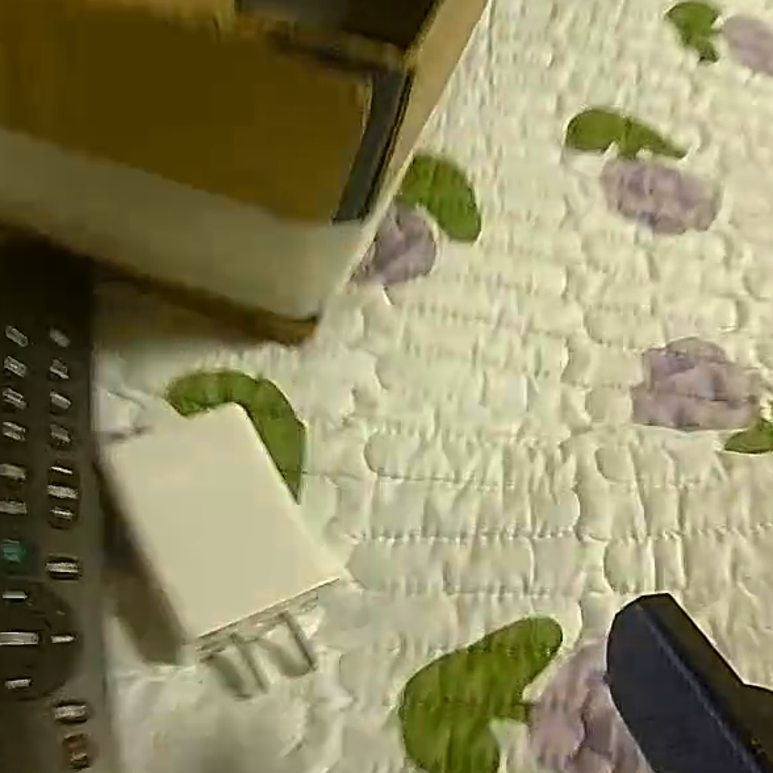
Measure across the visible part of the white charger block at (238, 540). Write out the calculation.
Actual size: about 3.8 cm
Edges: (153, 580), (298, 513)
Size in the image = sqrt((298 - 153)^2 + (580 - 513)^2) = 160 px
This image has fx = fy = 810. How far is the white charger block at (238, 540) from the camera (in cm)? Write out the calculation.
Distance = focal length * actual size / size in the image = 810 * 3.8 / 160 = 19.2 cm
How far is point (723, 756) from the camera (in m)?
0.071
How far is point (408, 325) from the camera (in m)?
0.239
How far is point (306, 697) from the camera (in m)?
0.174
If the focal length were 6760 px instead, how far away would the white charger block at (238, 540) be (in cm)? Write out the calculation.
Distance = focal length * actual size / size in the image = 6760 * 3.8 / 160 = 160.6 cm
